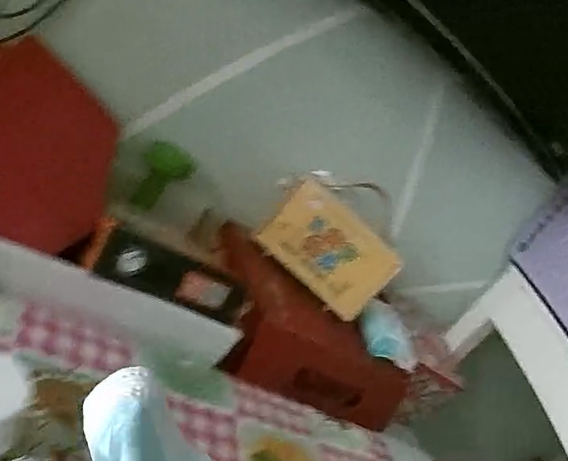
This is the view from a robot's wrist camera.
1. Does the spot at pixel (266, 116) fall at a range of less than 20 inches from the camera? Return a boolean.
false
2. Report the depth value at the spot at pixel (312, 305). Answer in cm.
From the lens, the spot at pixel (312, 305) is about 75.7 centimetres away.
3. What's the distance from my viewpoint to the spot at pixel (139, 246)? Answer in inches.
In camera coordinates, the spot at pixel (139, 246) has a depth of 19.1 inches.
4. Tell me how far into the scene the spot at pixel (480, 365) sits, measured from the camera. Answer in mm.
The spot at pixel (480, 365) has a depth from the camera of 1223 millimetres.
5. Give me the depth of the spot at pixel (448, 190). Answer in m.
From where the picture was taken, the spot at pixel (448, 190) is about 0.916 metres away.
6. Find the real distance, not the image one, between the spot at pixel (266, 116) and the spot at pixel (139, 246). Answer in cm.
The estimated distance from the spot at pixel (139, 246) to the spot at pixel (266, 116) is 36.2 centimetres.
